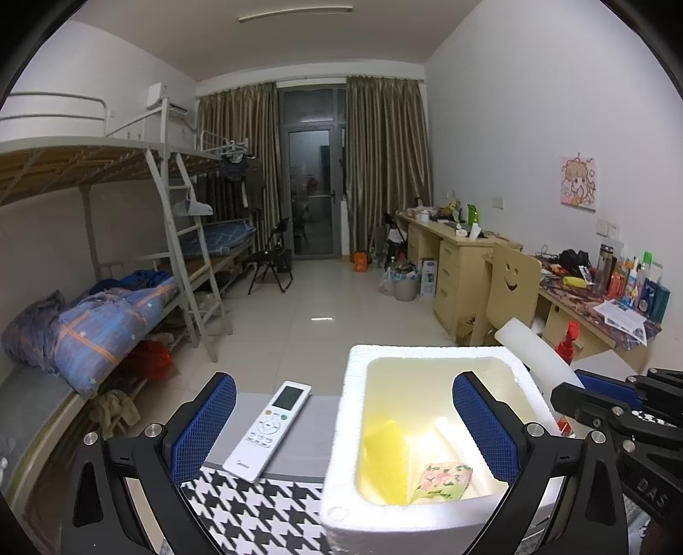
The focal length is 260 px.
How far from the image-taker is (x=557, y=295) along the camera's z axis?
29.17 inches

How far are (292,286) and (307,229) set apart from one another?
3.948 feet

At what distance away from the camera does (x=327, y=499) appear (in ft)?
0.374

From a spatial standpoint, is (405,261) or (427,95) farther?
(427,95)

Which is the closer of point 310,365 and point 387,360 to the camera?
point 387,360

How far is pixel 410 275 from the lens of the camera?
2387 mm

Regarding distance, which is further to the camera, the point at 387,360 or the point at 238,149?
the point at 238,149

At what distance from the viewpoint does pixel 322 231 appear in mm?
3759

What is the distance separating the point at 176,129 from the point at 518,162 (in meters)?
3.850

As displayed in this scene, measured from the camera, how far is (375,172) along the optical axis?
3.260 m

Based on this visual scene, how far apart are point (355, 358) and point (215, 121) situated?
411.0 cm

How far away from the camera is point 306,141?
323.9cm

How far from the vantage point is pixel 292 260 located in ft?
12.707

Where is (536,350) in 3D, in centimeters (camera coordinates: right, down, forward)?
(12.2, 3.4, 13.1)

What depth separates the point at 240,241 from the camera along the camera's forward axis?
9.566 ft

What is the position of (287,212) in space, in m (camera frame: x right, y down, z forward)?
(-0.811, -1.212, 3.575)

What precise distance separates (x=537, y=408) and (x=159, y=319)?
1.685 m

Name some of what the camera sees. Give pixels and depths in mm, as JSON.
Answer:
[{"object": "houndstooth worktop", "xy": [256, 512], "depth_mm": 213}, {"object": "yellow sponge", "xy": [384, 451], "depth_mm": 224}, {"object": "white remote", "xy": [269, 430], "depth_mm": 313}, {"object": "floral packet", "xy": [443, 482], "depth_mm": 196}]
